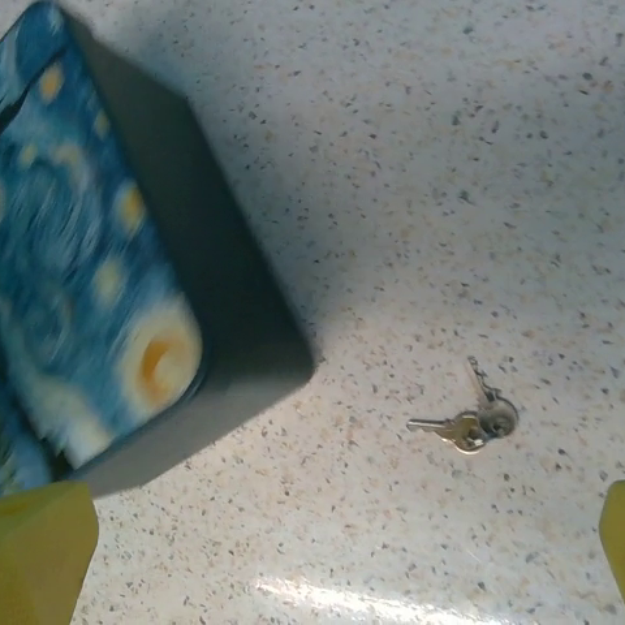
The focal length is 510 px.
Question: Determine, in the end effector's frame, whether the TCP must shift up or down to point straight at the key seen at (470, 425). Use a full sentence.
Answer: In the tool frame, pointing straight at the key seen at (470, 425) requires the gripper to move down.

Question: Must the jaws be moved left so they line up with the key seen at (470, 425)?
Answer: Nope.

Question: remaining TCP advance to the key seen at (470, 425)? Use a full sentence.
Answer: Only counting the approach direction, the key seen at (470, 425) is forward of the fingertip plane by 3.3 in.

